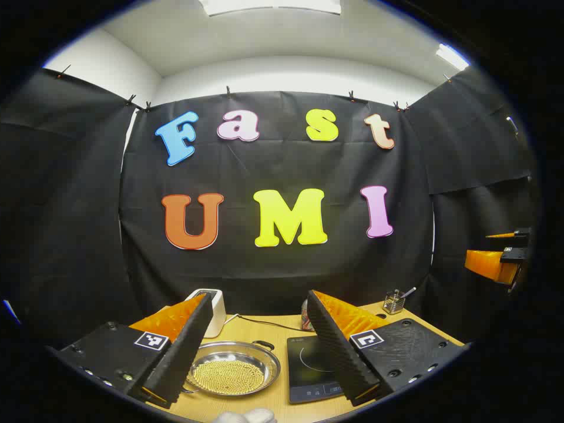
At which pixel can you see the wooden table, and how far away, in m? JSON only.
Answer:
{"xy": [264, 329], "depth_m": 0.552}

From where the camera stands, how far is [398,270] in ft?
2.469

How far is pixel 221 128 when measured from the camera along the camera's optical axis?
69.4 cm

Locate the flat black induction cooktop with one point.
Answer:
[312, 367]

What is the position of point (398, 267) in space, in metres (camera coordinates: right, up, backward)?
(0.572, -0.301, -0.753)

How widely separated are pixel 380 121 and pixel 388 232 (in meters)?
0.625

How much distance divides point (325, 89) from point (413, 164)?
2.063 ft

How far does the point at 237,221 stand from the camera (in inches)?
27.43

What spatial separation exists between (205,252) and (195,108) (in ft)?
2.422

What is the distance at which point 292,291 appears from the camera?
2.295 feet

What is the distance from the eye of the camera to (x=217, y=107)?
2.311 feet

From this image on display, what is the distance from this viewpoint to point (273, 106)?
28.57 inches

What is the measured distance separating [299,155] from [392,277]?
2.513 ft

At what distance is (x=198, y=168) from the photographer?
68.8cm

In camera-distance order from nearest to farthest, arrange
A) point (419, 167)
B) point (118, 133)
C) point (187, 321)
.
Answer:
point (187, 321) → point (118, 133) → point (419, 167)

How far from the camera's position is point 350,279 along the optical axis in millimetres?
721

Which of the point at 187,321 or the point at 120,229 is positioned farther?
the point at 120,229

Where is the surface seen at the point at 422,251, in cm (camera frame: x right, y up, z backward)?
(70.1, -21.4, -72.4)

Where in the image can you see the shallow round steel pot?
(233, 367)

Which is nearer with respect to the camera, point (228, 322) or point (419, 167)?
point (228, 322)
